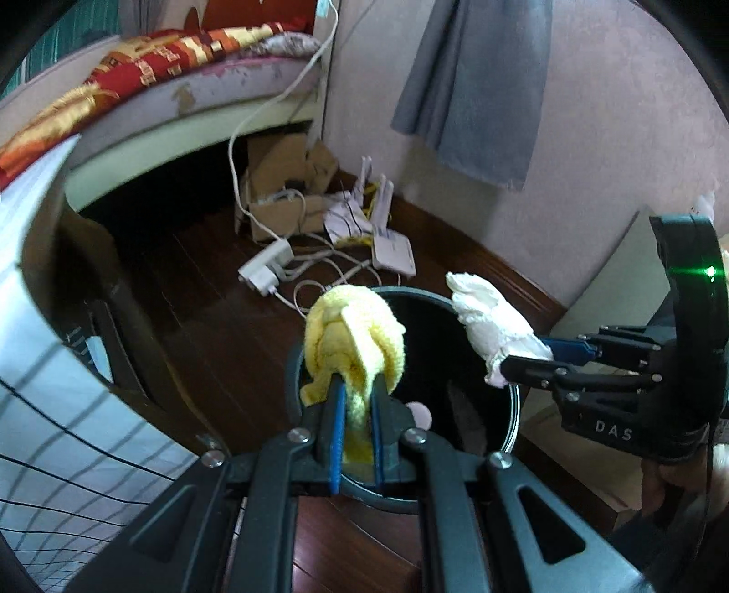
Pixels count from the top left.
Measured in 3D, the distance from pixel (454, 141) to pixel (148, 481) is 63 cm.
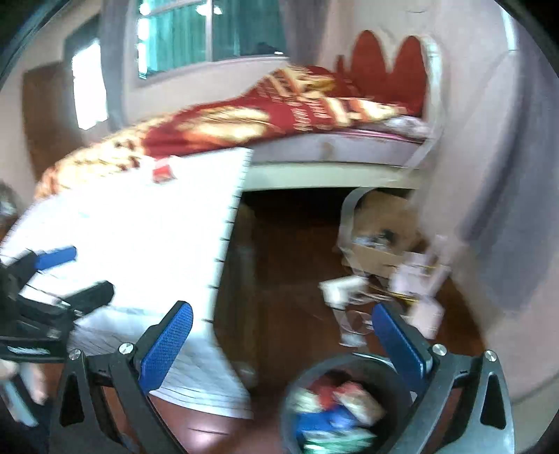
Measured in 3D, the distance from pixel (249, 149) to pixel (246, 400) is 66 cm.
